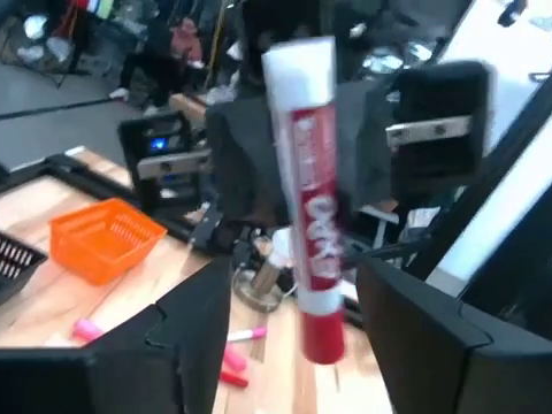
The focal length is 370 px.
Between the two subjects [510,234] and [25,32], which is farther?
[25,32]

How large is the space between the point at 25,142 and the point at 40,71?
1.62m

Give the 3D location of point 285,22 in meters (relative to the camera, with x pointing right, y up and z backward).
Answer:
(0.005, 0.091, -0.185)

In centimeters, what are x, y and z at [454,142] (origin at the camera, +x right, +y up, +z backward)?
(9.1, 3.3, -19.2)

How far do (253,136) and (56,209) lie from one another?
591mm

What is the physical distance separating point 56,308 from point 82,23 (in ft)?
13.59

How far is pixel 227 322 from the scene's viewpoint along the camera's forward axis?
9.6 cm

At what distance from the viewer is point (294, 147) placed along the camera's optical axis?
11.4 cm

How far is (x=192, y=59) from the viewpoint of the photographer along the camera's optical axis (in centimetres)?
403.8

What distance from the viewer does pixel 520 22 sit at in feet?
12.21

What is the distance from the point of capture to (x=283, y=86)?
10.6cm

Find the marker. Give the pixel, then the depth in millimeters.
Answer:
(309, 197), 116 millimeters

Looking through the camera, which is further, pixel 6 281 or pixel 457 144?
pixel 6 281

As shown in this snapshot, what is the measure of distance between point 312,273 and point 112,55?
15.739 feet

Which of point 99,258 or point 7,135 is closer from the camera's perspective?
point 99,258

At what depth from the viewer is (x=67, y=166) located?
0.73 metres

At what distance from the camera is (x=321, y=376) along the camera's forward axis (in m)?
0.58

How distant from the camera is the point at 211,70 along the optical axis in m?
4.06
